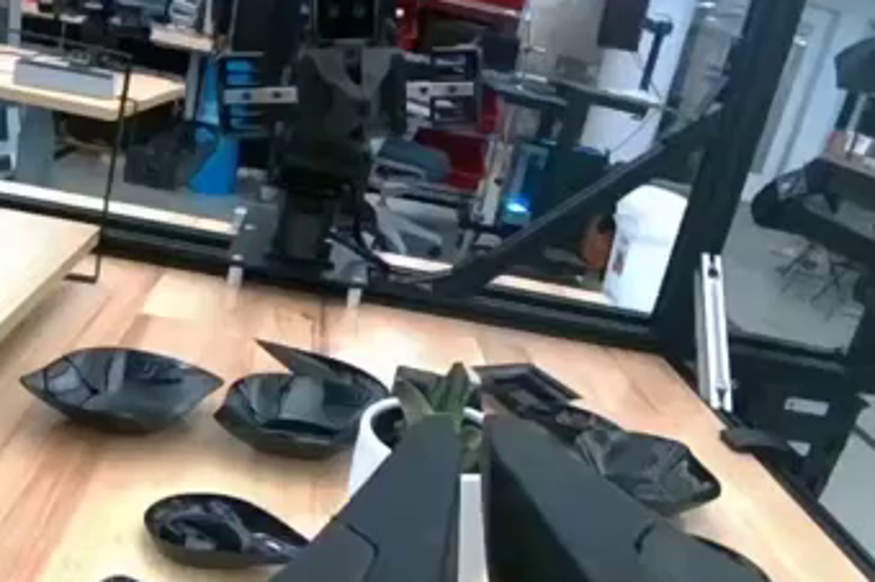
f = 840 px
Q1. The glossy black teardrop-shaped mini plate at <212, 529>: how long in cm? No need to be exact.
A1. Around 7 cm, longest side.

Q2. What's the depth to the glossy black teardrop-shaped mini plate at <212, 529> in cm? No need to be exact.
A2. Maybe 38 cm.

